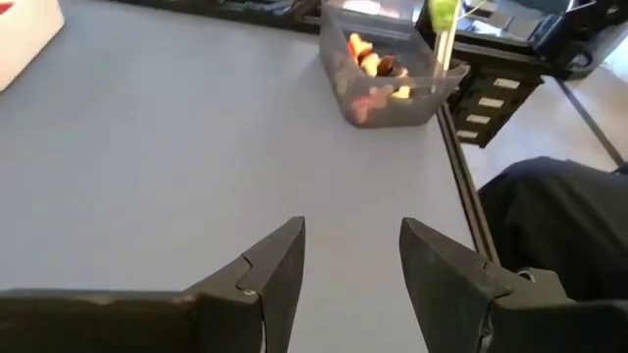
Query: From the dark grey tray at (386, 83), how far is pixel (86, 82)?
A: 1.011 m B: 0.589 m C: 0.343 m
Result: C: 0.343 m
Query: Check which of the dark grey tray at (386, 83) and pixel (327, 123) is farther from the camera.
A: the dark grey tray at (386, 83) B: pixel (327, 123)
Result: B: pixel (327, 123)
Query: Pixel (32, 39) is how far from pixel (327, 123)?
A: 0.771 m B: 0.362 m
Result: B: 0.362 m
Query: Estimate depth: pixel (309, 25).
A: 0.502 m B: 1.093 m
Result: A: 0.502 m
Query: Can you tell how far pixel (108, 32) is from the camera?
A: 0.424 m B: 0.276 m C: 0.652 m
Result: A: 0.424 m
